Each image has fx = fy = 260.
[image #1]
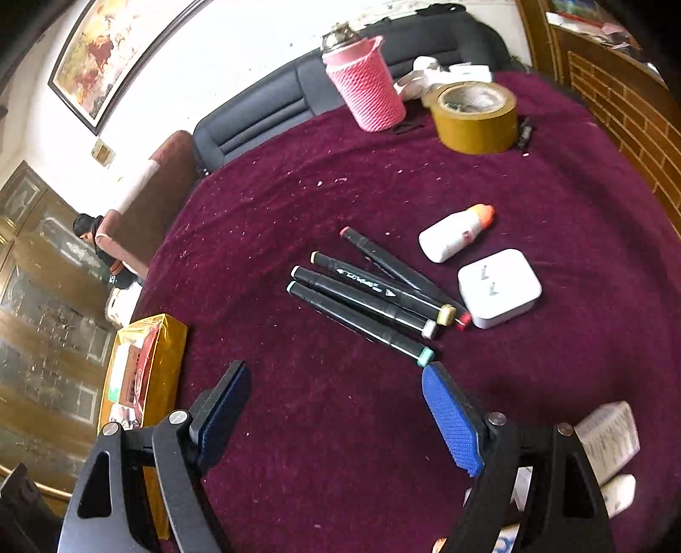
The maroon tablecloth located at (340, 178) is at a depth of 12.5in.
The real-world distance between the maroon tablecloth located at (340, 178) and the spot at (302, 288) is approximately 6.6in.
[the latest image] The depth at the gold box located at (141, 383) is 10.5in.
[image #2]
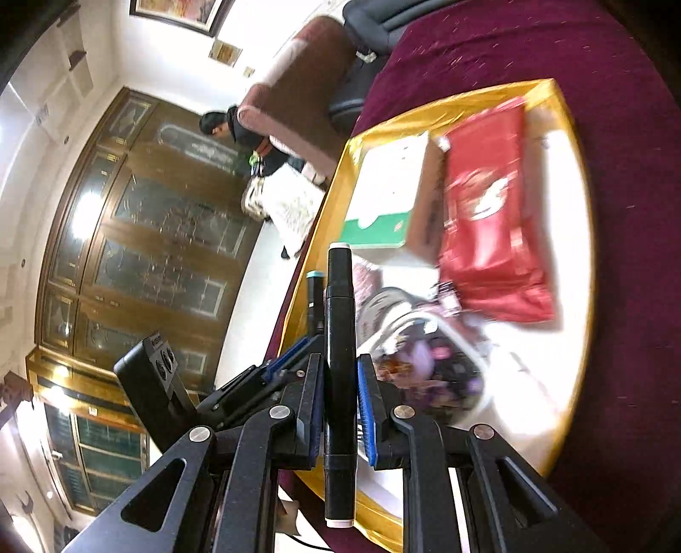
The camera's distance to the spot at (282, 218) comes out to 68.1in.
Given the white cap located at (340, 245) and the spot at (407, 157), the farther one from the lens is the spot at (407, 157).
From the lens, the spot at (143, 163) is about 77.7in away.
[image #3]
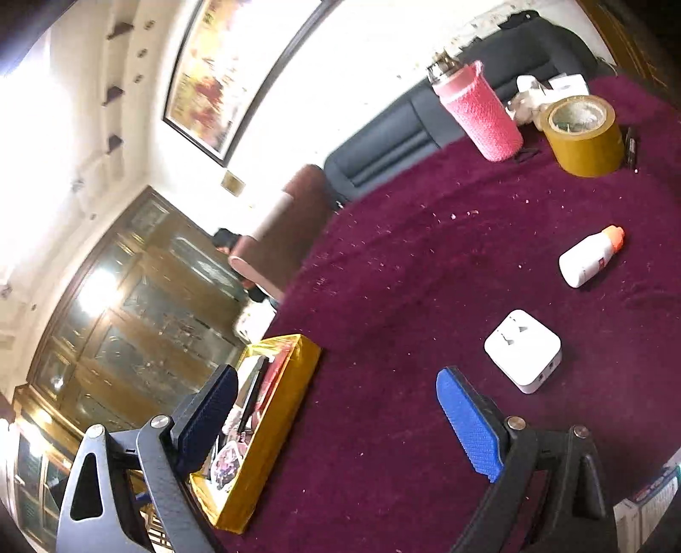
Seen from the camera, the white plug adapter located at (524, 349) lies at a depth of 5.3in.
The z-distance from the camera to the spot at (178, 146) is 81.7in.
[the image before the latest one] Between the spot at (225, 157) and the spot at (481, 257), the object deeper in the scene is the spot at (225, 157).
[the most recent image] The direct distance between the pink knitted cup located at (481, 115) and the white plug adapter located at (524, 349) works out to 12.5in.
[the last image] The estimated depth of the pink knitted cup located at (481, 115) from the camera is 10.1in.
